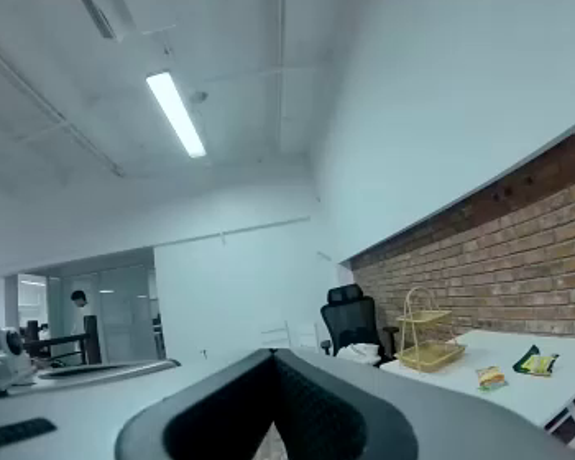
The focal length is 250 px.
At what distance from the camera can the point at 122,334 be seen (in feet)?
10.191

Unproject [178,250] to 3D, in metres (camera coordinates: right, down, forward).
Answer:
(-1.529, 0.289, 3.289)

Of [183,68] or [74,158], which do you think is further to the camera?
[74,158]

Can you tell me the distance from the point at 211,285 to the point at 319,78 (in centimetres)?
281.2

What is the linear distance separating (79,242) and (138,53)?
2976mm

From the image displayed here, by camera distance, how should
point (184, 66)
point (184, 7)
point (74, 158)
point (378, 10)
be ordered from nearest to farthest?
point (378, 10) < point (184, 7) < point (184, 66) < point (74, 158)

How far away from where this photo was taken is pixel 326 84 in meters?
2.395

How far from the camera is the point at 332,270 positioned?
329.3 cm

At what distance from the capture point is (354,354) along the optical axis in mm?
1985

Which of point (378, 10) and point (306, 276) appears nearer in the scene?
point (378, 10)

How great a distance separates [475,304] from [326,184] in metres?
2.341

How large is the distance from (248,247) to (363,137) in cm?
209.4

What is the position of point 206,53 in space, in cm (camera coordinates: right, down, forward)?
(-73.3, -163.0, 193.8)

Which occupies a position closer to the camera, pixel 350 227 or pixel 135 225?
pixel 350 227

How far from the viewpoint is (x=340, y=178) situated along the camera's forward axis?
263.1 cm

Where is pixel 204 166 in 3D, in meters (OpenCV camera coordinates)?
(-1.276, -0.979, 3.646)

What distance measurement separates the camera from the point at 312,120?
3.036m

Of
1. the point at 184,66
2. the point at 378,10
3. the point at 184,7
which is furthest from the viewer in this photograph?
the point at 184,66

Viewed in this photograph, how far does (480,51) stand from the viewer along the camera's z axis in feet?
2.311

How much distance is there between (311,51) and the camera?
201.3 cm

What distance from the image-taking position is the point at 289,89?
2425 millimetres

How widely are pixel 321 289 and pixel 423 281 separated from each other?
167.5 centimetres

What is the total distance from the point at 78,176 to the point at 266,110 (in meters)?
3.464
